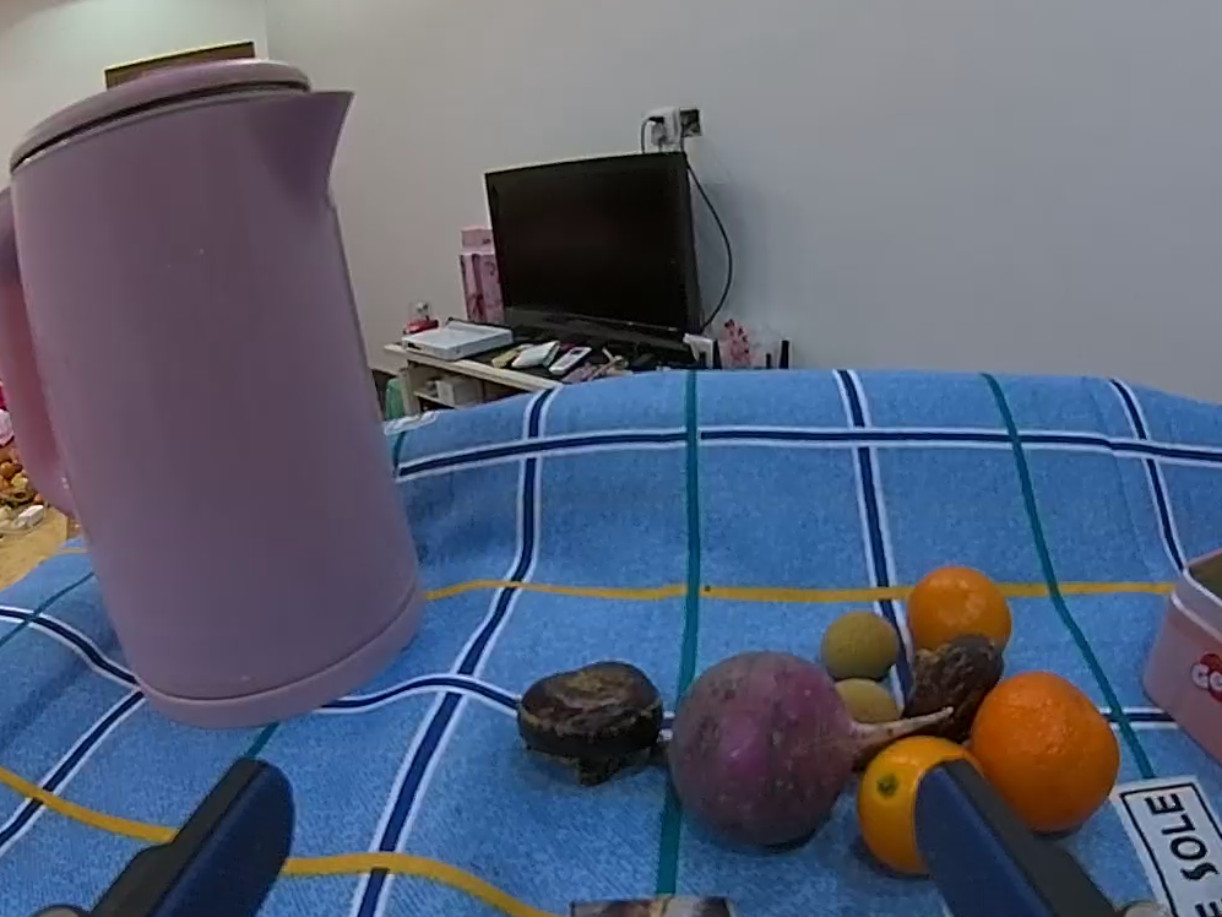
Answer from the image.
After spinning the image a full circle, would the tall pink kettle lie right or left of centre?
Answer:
Left
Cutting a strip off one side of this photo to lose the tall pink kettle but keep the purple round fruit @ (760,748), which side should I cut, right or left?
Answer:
Left
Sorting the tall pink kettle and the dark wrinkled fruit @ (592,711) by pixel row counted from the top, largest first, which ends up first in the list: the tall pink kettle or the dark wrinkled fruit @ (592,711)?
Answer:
The dark wrinkled fruit
